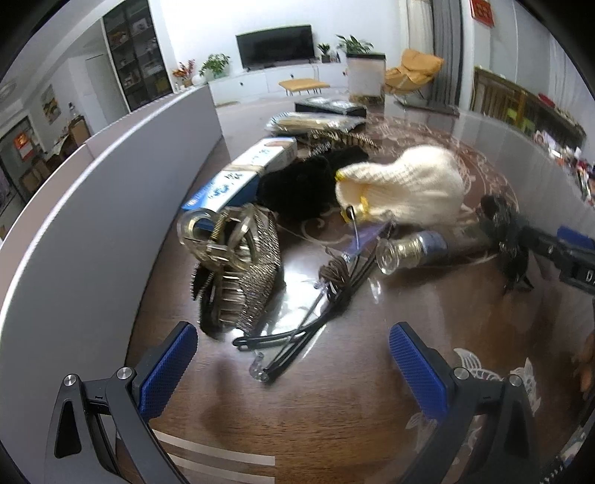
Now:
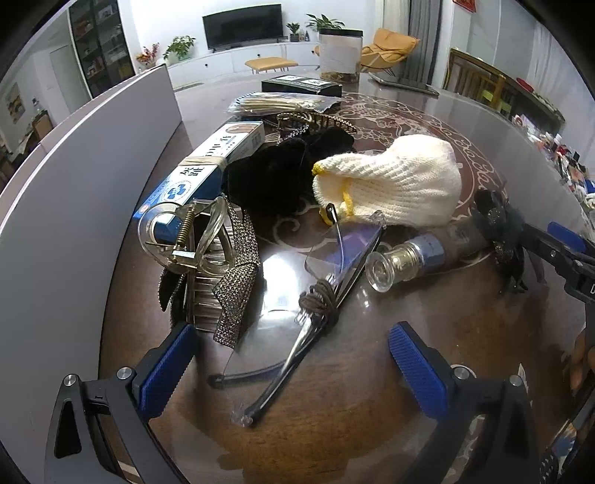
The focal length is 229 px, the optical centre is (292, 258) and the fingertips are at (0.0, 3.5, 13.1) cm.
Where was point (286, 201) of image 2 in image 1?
[311, 206]
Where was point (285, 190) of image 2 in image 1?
[310, 197]
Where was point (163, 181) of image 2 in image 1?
[209, 182]
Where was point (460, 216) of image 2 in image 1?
[469, 221]
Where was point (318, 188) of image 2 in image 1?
[340, 193]
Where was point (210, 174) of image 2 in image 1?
[251, 178]
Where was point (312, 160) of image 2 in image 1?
[334, 170]
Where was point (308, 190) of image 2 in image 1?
[332, 195]
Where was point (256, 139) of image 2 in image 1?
[290, 153]
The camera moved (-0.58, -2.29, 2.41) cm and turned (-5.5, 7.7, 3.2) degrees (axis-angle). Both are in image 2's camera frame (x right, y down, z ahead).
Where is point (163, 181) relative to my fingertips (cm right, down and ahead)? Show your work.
In image 1: (209, 182)
Lens distortion: too large to triangulate
Estimated depth ≈ 15.1 cm
Right of the camera ≈ -10.0 cm
Down from the camera ≈ -5.9 cm
Offset = (right, down, depth) - fingertips = (-10.0, -5.9, 15.1) - (0.0, 3.5, 13.1) = (-10.0, -9.4, 2.0) cm
Between the fingers? no
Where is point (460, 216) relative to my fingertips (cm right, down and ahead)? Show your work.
In image 1: (469, 221)
Lens distortion: too large to triangulate
Estimated depth ≈ 15.7 cm
Right of the camera ≈ 14.7 cm
Down from the camera ≈ -3.6 cm
Offset = (right, down, depth) - fingertips = (14.7, -3.6, 15.7) - (0.0, 3.5, 13.1) = (14.7, -7.1, 2.6) cm
Between the fingers? no
